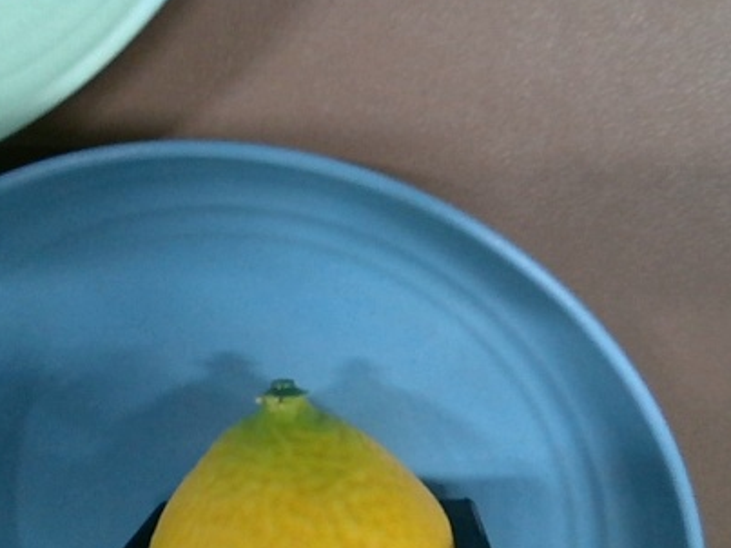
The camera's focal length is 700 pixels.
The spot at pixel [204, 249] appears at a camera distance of 14 centimeters.
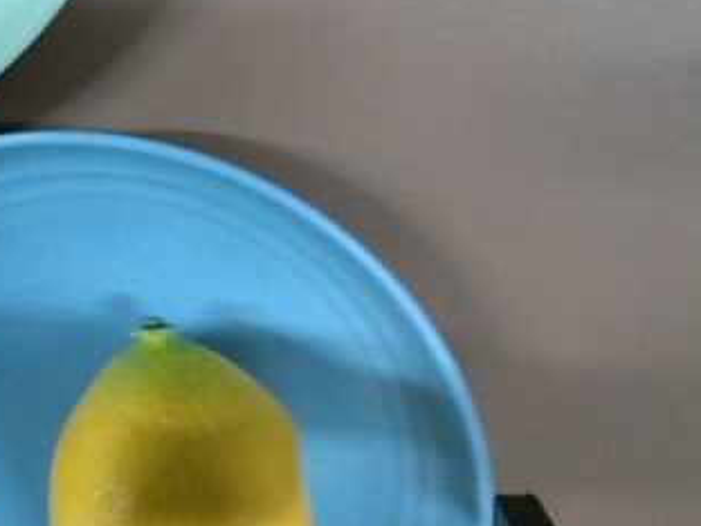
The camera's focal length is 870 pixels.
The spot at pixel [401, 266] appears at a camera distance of 22 centimeters.
